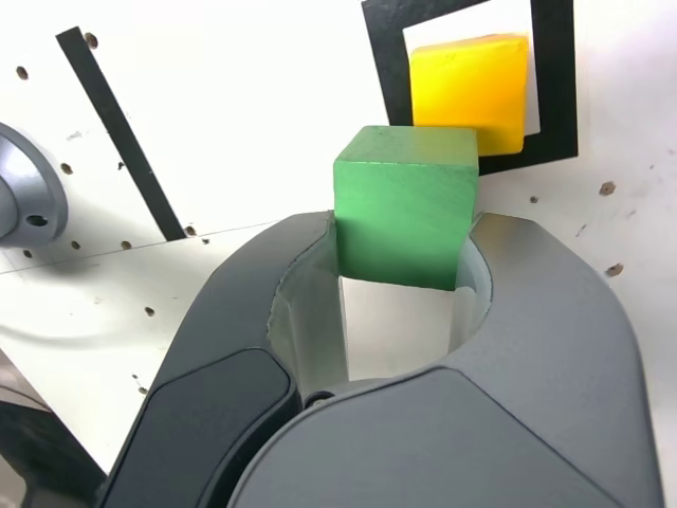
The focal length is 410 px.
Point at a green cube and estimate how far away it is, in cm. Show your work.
Position in the image: (403, 205)
Edges: (334, 205), (473, 209)
Apparent span = sqrt((473 - 334)^2 + (209 - 205)^2) = 139 px
Physical span ≈ 3.6 cm
Distance = focal length * physical span / apparent span = 410 * 3.6 / 139 = 10.6 cm
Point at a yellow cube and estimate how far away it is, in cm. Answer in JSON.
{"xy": [471, 90], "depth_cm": 14.7}
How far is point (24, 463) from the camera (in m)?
1.26
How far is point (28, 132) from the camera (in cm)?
30.0
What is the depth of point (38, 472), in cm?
128.4
